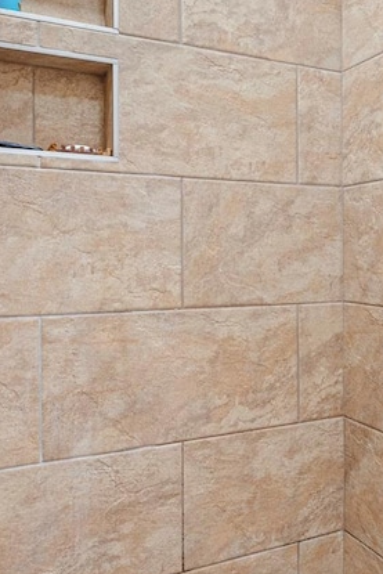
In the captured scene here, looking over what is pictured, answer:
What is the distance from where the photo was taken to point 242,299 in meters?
1.45

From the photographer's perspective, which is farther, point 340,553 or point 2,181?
point 340,553

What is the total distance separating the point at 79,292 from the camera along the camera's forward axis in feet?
4.34

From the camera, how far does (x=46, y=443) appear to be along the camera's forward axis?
1.32 m

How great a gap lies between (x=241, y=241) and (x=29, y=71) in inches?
22.1

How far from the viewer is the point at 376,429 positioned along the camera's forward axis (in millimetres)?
1434

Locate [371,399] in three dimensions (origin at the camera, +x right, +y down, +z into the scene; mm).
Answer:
(427, 265, 1454)

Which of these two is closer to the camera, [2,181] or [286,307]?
[2,181]

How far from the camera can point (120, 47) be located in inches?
52.2

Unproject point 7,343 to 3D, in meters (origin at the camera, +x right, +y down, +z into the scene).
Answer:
(-0.34, 0.11, 1.28)

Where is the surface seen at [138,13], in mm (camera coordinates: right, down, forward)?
(-103, -570, 1341)

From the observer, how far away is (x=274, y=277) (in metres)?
1.48

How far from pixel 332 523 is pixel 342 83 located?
1.10m

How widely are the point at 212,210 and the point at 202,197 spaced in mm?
38

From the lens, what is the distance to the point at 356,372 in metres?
1.51

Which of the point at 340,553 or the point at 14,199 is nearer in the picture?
the point at 14,199

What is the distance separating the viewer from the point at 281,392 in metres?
1.50

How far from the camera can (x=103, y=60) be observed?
4.32ft

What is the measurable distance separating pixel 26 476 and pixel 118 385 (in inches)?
9.5

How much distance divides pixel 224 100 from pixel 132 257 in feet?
1.35

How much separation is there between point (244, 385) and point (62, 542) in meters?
0.49
